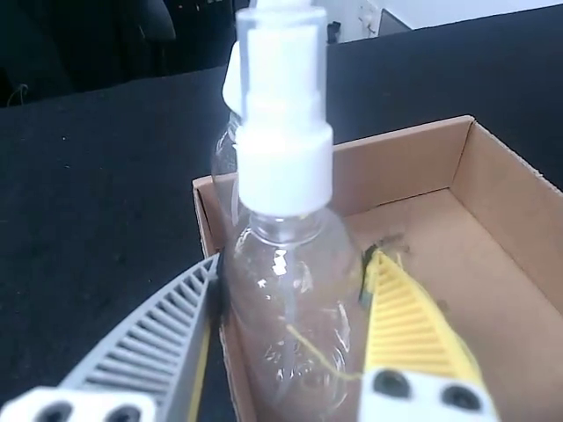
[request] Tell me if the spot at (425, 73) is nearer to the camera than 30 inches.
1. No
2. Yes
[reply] 2
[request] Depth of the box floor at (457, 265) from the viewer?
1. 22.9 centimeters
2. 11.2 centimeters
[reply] 1
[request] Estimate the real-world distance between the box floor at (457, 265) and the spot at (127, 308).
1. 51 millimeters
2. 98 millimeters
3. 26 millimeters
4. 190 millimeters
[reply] 4
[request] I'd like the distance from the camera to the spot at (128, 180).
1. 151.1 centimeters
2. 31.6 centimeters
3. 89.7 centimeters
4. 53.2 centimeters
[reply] 2
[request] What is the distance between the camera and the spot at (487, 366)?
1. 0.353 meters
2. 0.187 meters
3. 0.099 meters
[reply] 2
